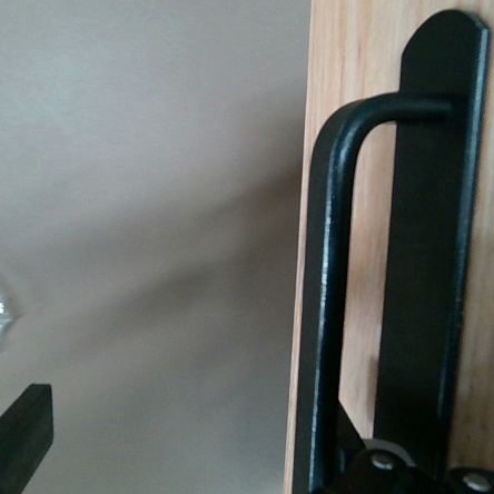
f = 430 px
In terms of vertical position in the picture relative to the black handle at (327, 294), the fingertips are further down.
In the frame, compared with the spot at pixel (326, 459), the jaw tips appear higher.
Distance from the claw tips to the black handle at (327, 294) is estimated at 87 millimeters.
